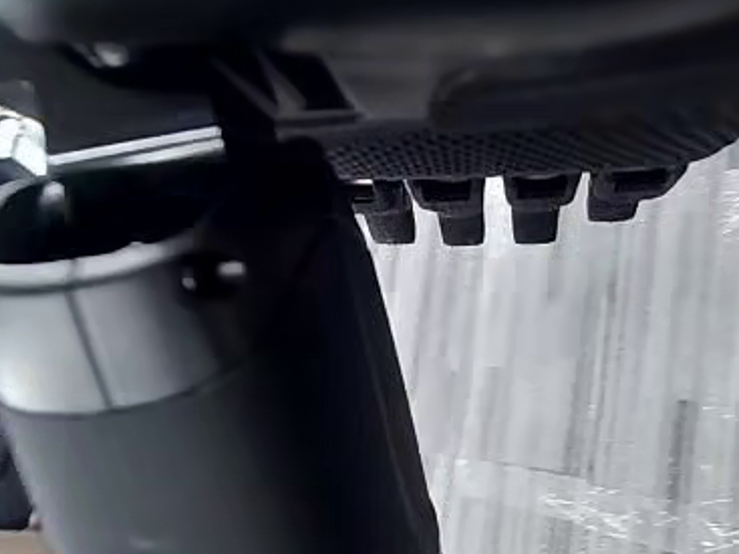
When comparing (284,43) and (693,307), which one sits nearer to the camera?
(284,43)

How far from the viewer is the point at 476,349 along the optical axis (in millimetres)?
991

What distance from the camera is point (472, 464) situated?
91.9cm

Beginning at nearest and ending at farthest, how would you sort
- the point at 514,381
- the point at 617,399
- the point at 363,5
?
the point at 363,5
the point at 617,399
the point at 514,381

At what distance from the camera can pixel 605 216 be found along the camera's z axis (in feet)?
0.366

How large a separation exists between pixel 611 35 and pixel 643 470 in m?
0.741

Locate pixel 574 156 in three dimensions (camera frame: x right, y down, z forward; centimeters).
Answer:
(2.5, -1.5, 7.3)

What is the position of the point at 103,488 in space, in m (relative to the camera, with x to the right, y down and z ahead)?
(-0.023, 0.019, 0.056)

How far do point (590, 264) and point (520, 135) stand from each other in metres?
0.823

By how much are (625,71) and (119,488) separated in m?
0.058

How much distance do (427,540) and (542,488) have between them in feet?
2.603

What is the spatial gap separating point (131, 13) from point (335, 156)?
24 mm

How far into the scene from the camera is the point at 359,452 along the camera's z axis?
0.062m

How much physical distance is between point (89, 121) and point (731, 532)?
27.65 inches

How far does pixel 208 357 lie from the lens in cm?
5.2

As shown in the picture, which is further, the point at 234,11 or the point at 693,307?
the point at 693,307

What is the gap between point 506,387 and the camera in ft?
2.973

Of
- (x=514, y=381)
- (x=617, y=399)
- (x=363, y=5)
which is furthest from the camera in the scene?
(x=514, y=381)

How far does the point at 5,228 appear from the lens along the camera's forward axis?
0.188ft

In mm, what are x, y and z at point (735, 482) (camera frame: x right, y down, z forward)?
(387, 217, 576)

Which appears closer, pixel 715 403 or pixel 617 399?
pixel 715 403

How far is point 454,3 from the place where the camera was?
0.159 ft

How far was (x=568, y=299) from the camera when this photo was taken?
85.2 centimetres
